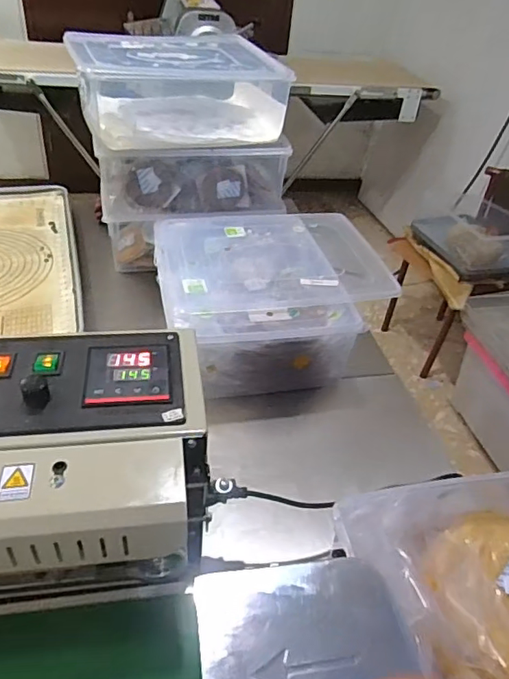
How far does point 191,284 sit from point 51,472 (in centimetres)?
46.2

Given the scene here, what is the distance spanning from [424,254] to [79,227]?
45.68 inches

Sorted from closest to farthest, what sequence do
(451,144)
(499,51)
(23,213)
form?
1. (23,213)
2. (499,51)
3. (451,144)

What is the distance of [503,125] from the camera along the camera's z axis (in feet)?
5.888

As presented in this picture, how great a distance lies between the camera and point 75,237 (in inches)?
42.98

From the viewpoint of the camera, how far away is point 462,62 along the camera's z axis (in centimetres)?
207.3

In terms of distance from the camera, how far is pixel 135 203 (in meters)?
0.958

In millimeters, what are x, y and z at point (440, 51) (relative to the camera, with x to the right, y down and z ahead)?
(789, -1226, 2184)

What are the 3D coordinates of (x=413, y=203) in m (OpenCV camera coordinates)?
(0.724, -0.624, 2.369)

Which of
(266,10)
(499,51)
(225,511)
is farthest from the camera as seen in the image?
(266,10)

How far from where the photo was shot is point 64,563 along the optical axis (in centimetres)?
36.7

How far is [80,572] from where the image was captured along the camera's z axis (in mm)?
428

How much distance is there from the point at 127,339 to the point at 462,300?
1.381 meters

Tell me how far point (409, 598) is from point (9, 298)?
786mm

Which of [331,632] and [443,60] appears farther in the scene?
[443,60]

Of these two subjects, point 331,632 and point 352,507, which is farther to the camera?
point 352,507

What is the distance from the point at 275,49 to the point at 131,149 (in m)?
2.041

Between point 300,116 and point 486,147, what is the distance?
733 millimetres

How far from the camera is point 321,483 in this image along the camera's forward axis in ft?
2.289

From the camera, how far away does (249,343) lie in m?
0.741

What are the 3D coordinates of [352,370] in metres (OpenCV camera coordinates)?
(0.162, 0.050, 0.869)

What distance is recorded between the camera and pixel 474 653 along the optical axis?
1.579 ft

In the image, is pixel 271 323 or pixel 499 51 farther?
pixel 499 51
